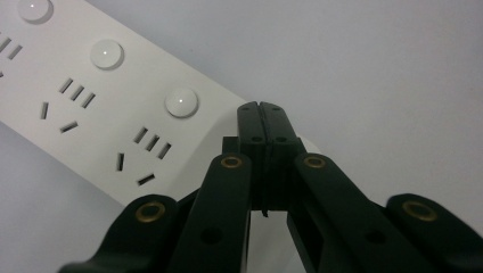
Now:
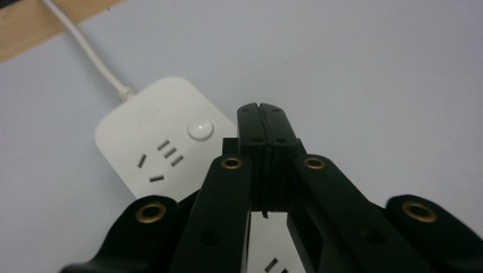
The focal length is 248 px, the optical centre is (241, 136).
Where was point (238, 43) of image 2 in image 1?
out of view
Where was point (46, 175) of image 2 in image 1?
out of view
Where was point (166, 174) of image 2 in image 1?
[6, 70]
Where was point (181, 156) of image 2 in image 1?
[19, 46]
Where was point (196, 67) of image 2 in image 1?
out of view
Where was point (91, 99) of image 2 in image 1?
out of view
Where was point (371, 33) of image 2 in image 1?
out of view
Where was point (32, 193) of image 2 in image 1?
out of view
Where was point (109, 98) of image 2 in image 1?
out of view
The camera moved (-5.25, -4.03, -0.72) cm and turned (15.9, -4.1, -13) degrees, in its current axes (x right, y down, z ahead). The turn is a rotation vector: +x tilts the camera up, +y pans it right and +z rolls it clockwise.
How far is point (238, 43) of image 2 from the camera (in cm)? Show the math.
Same point in image 1: out of view, so can't triangulate
Depth ≈ 21.5 cm
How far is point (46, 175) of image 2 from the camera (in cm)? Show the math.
Same point in image 1: out of view, so can't triangulate
Depth ≈ 16.2 cm
